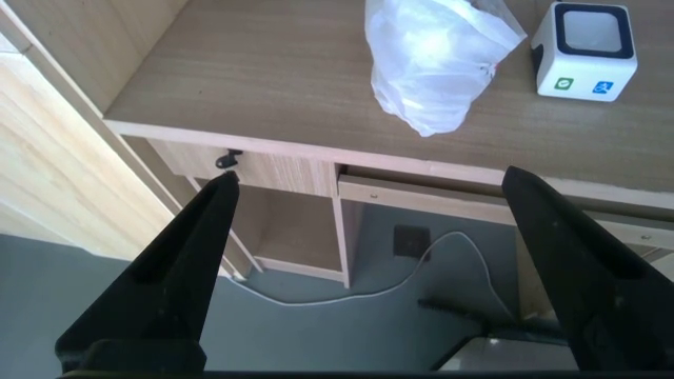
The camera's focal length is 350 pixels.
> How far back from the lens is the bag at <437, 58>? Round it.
Approx. 33 centimeters.
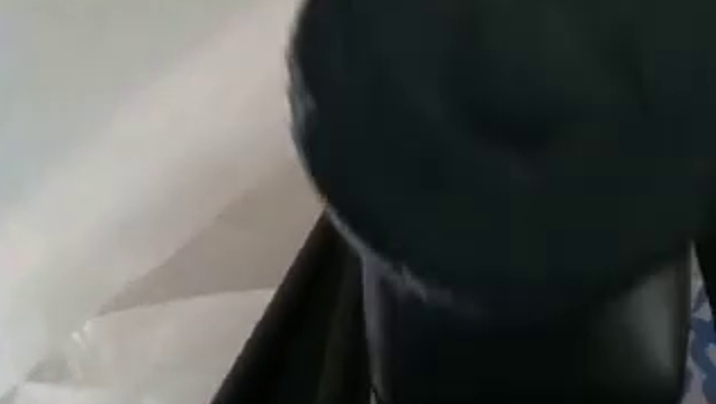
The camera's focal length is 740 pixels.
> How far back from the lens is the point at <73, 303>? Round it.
Approx. 16 centimeters.
